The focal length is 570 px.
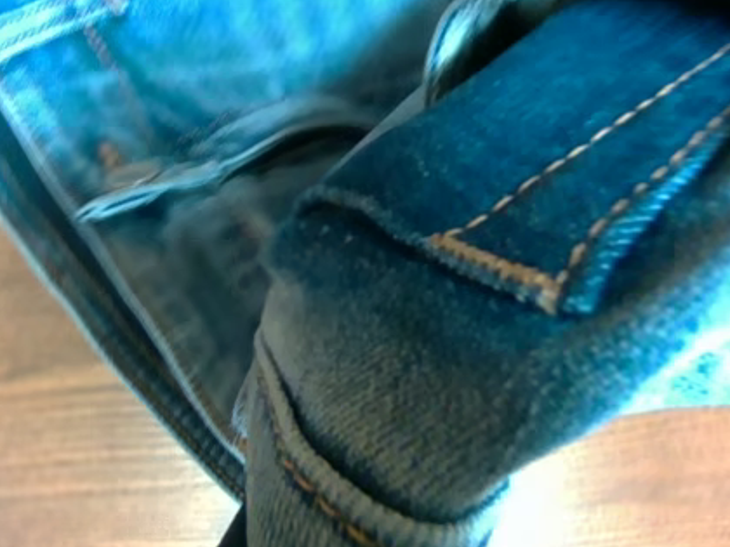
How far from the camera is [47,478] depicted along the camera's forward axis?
1.036 feet

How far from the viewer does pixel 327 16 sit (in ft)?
0.87

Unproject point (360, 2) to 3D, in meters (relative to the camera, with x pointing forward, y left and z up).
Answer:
(0.265, 0.002, 0.127)

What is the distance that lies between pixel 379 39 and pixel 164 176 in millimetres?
123

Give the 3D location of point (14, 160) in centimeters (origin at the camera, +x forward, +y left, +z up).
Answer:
(26.5, 17.0, 5.5)

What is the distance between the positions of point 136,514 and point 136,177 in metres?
0.20

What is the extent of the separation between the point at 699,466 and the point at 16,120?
438mm

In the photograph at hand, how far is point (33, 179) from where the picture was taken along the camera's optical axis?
0.27 meters

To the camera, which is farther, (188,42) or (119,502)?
(119,502)

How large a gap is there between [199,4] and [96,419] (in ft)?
0.74

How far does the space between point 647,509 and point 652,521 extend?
0.45 inches

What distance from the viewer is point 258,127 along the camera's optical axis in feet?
0.89

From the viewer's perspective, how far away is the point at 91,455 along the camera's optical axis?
31.5cm

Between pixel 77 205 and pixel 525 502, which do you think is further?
pixel 525 502

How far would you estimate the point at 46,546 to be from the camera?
32.8cm

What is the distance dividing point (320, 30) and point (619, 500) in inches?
13.14

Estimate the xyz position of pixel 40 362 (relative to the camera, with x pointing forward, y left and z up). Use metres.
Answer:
(0.296, 0.175, -0.048)

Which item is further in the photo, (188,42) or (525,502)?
(525,502)

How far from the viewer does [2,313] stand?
0.940ft

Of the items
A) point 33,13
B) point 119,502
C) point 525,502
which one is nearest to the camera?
point 33,13

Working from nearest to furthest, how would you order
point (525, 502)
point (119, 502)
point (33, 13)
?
point (33, 13) < point (119, 502) < point (525, 502)

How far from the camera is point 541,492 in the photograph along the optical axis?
0.36m

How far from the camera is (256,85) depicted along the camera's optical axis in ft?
0.88
